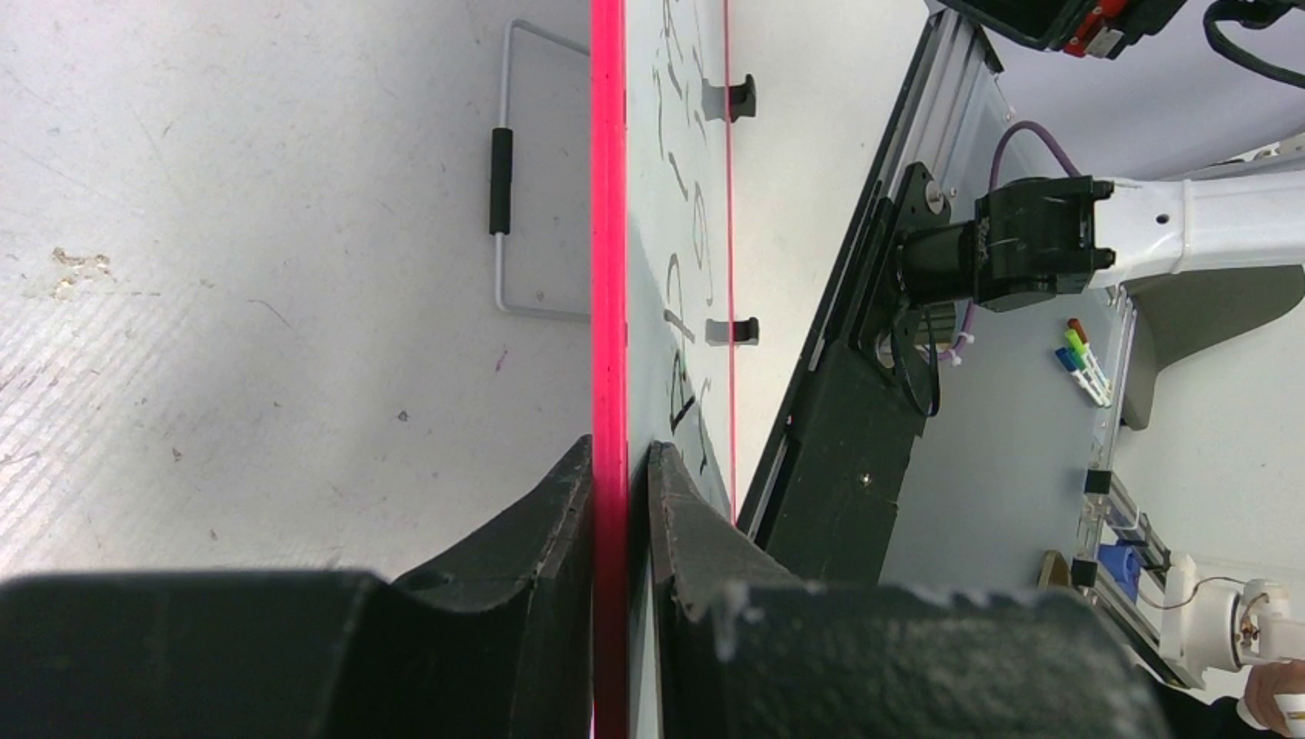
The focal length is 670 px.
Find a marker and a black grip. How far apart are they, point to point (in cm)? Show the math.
Marker: at (1067, 357), depth ≈ 78.1 cm
Black grip: at (500, 147), depth ≈ 33.9 cm
Difference in the image plane ≈ 57.8 cm
Depth difference = 78.1 − 33.9 = 44.2 cm
Total distance = √(difference in the image plane² + depth difference²) = √(57.8² + 44.2²) = 72.8 cm
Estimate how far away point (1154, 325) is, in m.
2.133
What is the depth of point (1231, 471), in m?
1.946
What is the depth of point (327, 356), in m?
0.285
